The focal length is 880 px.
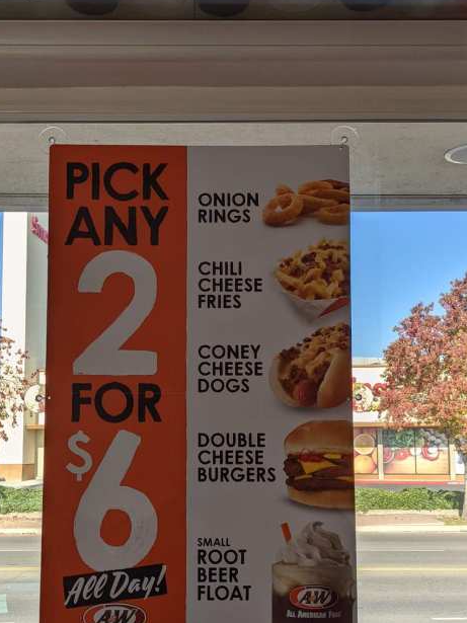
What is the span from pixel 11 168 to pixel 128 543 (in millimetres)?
837

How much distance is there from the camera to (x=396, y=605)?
69.9 inches

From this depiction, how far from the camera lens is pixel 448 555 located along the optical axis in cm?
182

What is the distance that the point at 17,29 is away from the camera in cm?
176

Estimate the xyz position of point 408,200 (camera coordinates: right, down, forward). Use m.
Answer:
(0.38, -0.24, 1.93)

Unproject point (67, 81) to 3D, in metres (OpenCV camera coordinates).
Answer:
(-0.34, -0.48, 1.85)

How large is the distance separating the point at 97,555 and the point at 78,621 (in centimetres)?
14

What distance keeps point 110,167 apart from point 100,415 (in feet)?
1.74

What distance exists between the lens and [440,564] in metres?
1.81

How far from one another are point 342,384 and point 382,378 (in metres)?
0.09

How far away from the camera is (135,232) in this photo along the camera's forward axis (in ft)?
6.14

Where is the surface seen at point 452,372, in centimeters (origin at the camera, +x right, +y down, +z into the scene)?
(46, 13, 188)

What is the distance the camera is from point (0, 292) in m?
1.86

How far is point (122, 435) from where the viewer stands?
1.79 m

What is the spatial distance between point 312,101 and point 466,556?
1012 mm

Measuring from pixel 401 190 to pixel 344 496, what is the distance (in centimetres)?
67

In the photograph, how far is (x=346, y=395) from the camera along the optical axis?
183 cm

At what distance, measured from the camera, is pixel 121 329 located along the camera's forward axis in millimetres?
1831
